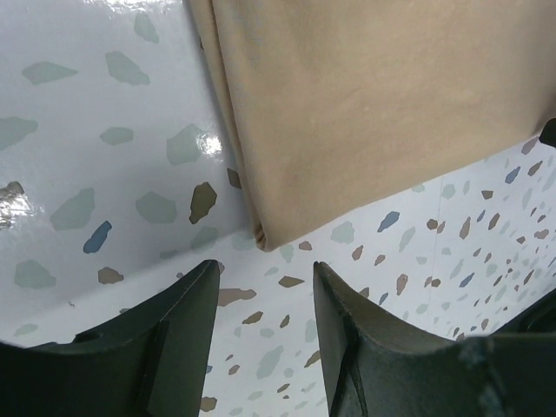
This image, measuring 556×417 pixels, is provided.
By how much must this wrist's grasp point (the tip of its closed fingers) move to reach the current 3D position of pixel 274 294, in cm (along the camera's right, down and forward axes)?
(0.2, 2.6, 5.5)

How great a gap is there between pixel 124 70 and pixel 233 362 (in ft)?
0.56

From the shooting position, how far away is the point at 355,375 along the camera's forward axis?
0.07 m

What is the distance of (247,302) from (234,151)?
9.1cm

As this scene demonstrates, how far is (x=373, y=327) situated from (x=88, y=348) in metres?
0.06

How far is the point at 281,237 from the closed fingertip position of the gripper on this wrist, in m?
0.02

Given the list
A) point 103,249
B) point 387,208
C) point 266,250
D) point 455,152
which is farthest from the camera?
point 387,208

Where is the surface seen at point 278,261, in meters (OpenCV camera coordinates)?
(-0.003, 0.028, 0.194)

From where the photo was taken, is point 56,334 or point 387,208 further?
point 387,208

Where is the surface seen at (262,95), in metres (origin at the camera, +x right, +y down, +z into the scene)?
(-0.008, -0.047, 0.137)

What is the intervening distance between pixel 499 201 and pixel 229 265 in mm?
241

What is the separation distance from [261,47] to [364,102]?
0.06m

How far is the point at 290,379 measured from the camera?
9.66 inches

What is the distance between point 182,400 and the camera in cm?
9.2

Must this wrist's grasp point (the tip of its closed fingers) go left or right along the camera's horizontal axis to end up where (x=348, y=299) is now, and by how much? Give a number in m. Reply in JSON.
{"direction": "right", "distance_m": 0.027}

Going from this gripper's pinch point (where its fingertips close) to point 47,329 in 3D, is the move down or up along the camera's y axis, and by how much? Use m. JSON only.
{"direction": "down", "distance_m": 0.027}

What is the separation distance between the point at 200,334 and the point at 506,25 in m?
0.22

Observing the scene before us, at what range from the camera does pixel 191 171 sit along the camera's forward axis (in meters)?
0.15

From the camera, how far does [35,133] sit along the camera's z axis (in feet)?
0.38

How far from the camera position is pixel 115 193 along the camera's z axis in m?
0.14

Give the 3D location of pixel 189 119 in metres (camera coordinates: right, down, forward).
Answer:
(-0.039, -0.038, 0.140)

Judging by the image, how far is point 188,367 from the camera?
0.10 m

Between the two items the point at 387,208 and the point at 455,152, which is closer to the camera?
the point at 455,152

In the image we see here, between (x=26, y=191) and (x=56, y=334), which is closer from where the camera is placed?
(x=26, y=191)

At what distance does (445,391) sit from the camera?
0.129ft

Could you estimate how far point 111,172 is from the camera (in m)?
0.13

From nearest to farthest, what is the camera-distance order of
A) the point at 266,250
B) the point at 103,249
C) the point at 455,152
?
the point at 103,249, the point at 266,250, the point at 455,152
